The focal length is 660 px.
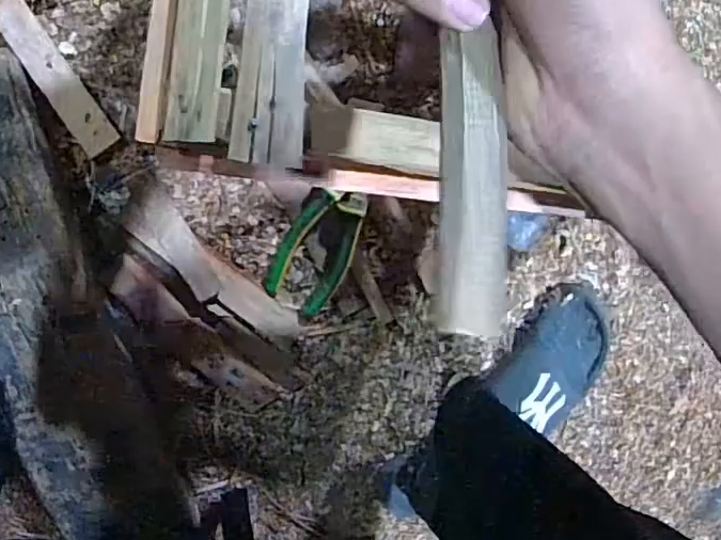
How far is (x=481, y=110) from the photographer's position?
0.595ft

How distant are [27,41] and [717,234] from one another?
17.99 inches

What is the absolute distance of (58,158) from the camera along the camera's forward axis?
17.85 inches

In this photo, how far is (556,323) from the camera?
57.7 centimetres

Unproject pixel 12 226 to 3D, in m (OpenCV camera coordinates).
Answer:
(-0.243, -0.026, 0.415)

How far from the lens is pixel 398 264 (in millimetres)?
543

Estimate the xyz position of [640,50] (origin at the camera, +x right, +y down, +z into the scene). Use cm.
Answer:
(8.0, -5.5, 16.2)

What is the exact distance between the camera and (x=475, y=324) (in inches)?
6.94

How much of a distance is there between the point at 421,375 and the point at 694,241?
41.1 cm

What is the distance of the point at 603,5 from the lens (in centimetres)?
15.8

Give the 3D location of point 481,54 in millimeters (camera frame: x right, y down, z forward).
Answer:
(38, -61, 185)

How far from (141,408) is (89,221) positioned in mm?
163

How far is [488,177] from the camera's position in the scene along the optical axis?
0.589 ft

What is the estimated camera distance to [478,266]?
0.579 ft

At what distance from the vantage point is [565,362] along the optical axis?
1.890 ft
